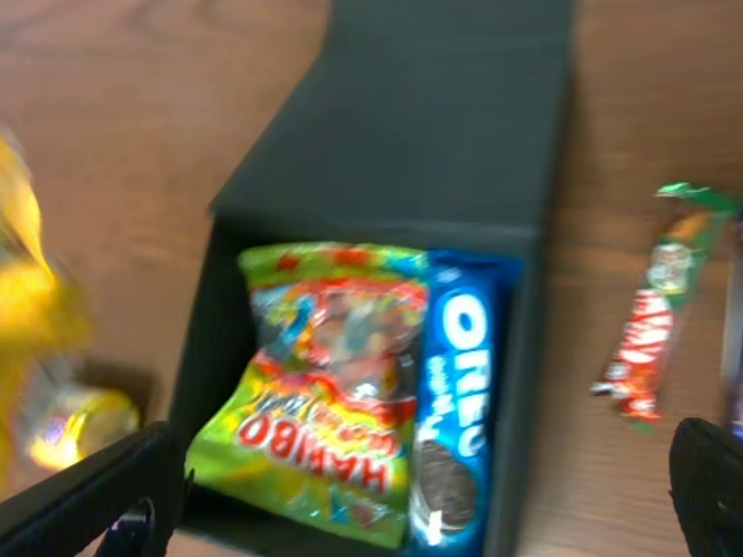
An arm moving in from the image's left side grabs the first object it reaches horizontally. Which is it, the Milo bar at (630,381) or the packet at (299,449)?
the packet
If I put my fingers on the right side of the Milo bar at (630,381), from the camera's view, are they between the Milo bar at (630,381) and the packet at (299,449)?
no
